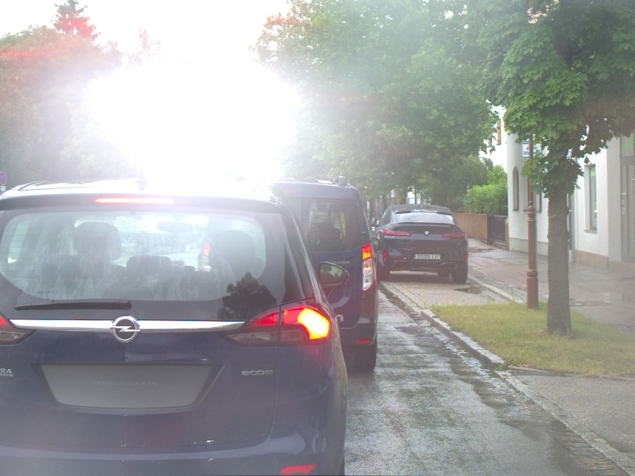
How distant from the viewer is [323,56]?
40.7 m

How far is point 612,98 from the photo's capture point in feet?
46.0

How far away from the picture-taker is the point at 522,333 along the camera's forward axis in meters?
15.4

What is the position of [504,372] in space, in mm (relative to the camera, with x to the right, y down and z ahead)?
(1743, 1249, 12702)

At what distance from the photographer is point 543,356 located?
13.2 meters

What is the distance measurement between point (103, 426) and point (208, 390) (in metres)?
0.43

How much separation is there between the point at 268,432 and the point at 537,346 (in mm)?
9011

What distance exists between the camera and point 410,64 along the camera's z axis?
133 ft

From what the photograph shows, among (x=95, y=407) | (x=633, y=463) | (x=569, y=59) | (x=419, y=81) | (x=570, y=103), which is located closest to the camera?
(x=95, y=407)

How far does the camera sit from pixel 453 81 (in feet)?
129

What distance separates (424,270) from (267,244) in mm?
22703

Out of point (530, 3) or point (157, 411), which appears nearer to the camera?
point (157, 411)

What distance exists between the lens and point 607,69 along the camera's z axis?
15.6 m

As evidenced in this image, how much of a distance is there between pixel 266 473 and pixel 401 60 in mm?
36227

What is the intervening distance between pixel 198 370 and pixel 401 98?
33.9 m

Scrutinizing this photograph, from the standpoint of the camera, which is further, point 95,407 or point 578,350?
point 578,350

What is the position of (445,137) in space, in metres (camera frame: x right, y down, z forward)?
(3.72, -2.89, 39.41)

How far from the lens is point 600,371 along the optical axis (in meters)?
12.5

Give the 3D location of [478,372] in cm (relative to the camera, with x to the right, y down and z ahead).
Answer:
(157, 130, 1326)

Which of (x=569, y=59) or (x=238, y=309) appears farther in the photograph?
(x=569, y=59)

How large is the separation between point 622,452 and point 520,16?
24.1 ft

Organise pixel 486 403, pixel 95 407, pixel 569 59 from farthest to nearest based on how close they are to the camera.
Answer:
pixel 569 59, pixel 486 403, pixel 95 407

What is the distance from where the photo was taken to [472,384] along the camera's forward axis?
1203cm
